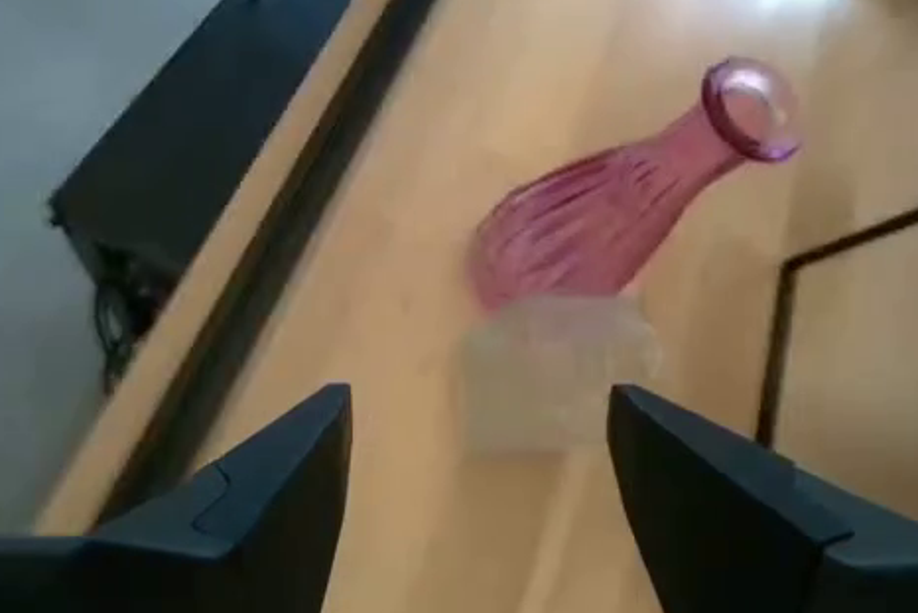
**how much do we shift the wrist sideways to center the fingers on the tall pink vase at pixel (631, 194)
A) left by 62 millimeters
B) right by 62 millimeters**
B)

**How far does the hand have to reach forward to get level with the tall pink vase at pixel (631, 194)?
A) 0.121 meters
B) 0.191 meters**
A)

